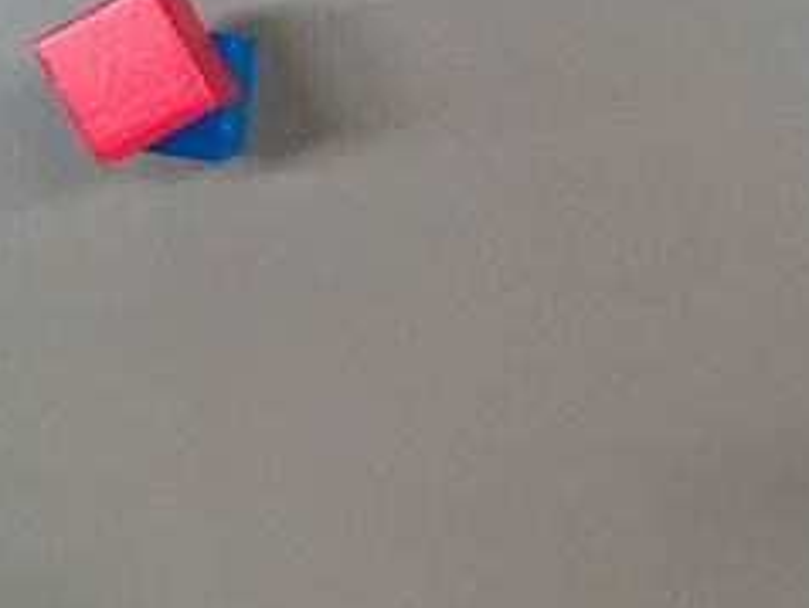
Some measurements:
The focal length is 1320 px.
| width of the red block at 137,69 | 5.4 centimeters |
| the red block at 137,69 depth from viewpoint | 45.2 centimeters |
